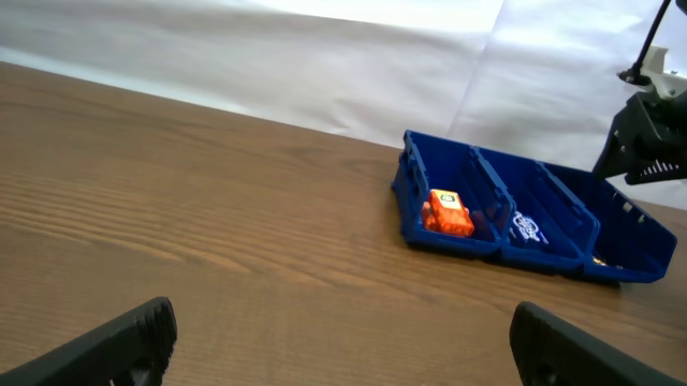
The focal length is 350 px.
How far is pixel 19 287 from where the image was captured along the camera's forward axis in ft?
0.833

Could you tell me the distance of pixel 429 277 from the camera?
363 millimetres

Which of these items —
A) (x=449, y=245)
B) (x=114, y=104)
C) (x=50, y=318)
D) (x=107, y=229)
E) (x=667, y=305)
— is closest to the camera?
(x=50, y=318)

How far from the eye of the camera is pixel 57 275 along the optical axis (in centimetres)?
27.0

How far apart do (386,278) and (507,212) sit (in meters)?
0.148

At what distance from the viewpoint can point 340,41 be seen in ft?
1.850

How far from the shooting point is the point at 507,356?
0.979 feet

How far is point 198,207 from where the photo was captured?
37.6cm

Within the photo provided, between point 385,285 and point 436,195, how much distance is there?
134mm

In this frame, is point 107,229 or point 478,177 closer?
point 107,229

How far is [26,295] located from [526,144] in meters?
0.709

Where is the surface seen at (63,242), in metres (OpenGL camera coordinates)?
(-0.234, -0.042, -0.296)

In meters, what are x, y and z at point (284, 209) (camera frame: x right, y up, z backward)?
(-0.059, -0.018, -0.407)

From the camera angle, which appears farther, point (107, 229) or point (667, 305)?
point (667, 305)

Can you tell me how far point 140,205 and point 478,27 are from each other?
1.765 feet

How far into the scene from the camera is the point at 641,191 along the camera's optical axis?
68.2 centimetres

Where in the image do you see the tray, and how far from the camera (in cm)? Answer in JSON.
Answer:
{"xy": [515, 229], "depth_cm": 40.3}

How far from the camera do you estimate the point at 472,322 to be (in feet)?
1.062
